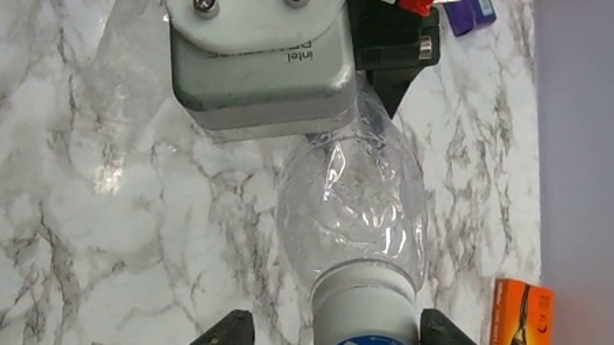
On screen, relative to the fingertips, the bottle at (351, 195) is higher.
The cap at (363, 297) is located 1 cm from the end effector's fingertips.
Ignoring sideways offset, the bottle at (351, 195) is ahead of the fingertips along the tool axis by 4 cm.
